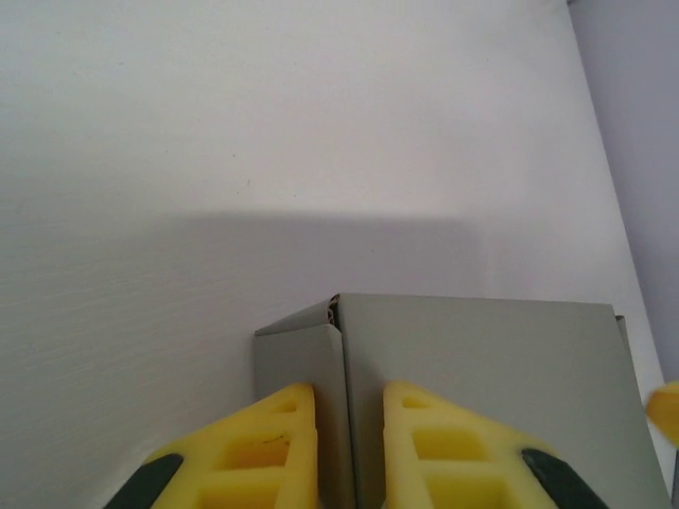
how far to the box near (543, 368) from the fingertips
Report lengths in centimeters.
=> Roughly 6.7 cm.
